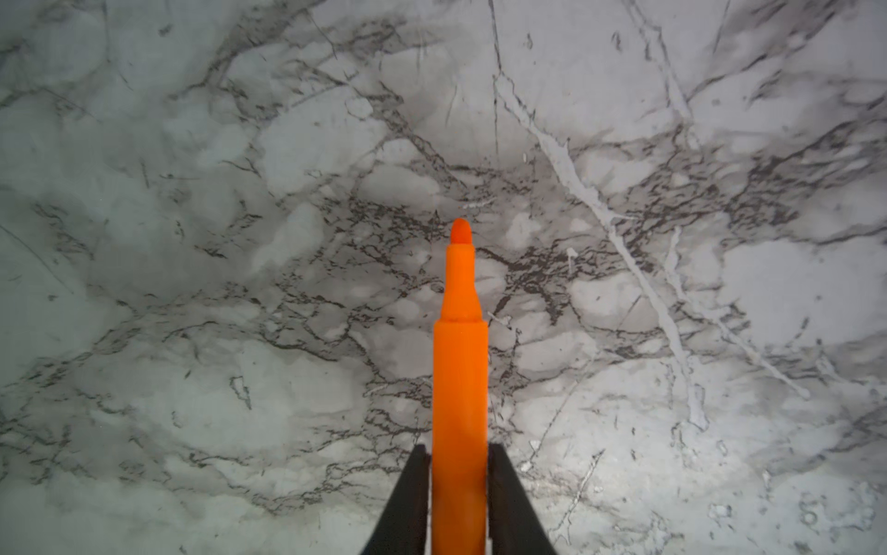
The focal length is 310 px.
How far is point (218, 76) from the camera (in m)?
0.139
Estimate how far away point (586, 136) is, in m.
0.124
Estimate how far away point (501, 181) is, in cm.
12.9
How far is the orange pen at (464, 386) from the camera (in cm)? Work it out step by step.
Real size: about 1.5 cm
Opposite edges: (433, 386), (487, 386)
Size in the image = 487 - 433 = 54 px
Depth = focal length * real size / size in the image = 310 * 1.5 / 54 = 8.6 cm
